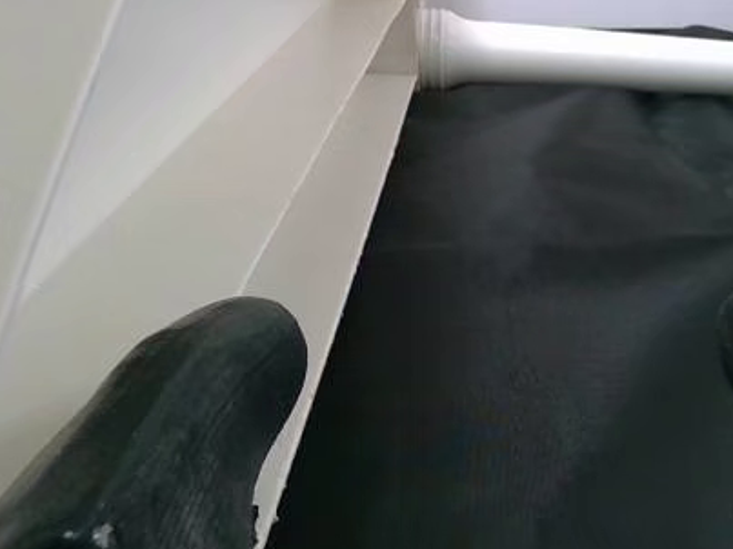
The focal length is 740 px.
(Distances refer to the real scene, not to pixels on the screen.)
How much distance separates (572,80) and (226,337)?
370mm

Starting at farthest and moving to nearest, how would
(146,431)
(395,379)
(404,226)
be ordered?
1. (404,226)
2. (395,379)
3. (146,431)

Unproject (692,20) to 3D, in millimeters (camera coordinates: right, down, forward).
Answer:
(251, -197, 538)

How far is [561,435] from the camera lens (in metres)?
0.195

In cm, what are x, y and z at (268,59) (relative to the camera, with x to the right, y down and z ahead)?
(-3.3, -7.4, 25.3)

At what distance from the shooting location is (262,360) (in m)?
0.089

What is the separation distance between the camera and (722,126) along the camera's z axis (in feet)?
1.273

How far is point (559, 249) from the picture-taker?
0.282 meters

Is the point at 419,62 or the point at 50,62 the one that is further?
the point at 419,62

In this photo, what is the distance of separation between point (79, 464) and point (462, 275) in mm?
209

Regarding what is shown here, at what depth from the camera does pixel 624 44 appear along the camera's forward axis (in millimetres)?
403

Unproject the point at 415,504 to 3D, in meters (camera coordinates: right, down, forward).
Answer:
(0.012, 0.055, 0.179)

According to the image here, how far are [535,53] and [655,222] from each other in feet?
0.492

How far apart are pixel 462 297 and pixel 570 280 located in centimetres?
4.2

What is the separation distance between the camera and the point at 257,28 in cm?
24.2

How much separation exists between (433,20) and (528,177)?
0.415 feet

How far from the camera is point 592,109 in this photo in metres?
0.394

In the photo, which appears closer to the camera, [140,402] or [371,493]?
[140,402]

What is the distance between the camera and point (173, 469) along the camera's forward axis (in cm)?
6.8

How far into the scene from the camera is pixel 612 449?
19.0cm

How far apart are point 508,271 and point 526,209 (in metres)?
0.053

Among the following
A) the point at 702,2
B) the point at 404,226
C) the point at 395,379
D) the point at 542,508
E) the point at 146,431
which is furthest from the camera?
the point at 702,2
